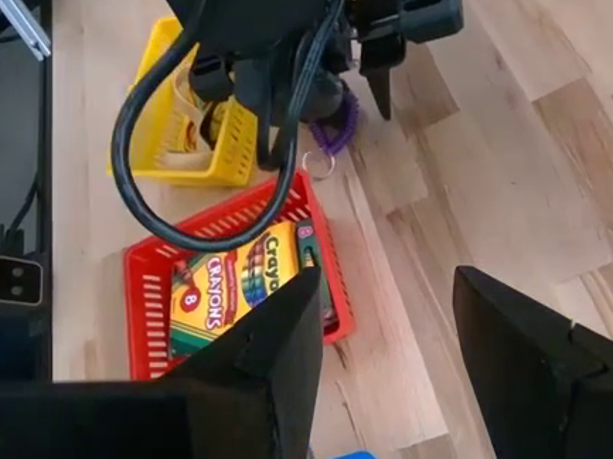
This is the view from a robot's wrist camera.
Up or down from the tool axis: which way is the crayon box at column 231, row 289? down
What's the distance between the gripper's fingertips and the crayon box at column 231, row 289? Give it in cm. 22.0
